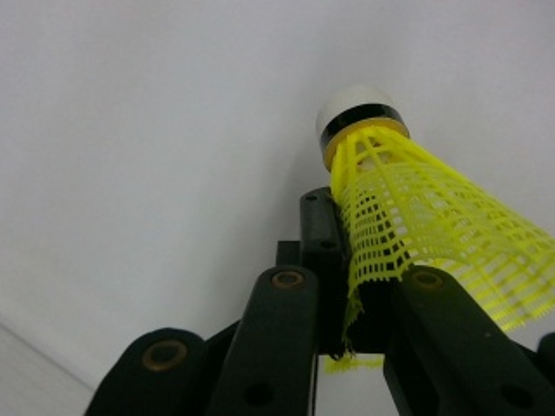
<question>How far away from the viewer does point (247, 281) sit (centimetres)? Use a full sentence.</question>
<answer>Seen from the camera, point (247, 281) lies at a depth of 19.8 centimetres.</answer>
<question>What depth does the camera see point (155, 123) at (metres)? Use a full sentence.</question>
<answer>The z-distance from the camera to point (155, 123) is 0.223 metres.</answer>
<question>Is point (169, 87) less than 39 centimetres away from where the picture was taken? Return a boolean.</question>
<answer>true</answer>
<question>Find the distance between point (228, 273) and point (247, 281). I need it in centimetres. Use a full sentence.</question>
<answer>The Euclidean distance from point (228, 273) to point (247, 281) measures 1.2 centimetres.</answer>
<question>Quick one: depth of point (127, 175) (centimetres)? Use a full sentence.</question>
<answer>From the lens, point (127, 175) is about 22.6 centimetres away.</answer>
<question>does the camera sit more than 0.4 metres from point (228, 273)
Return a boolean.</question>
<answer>false</answer>
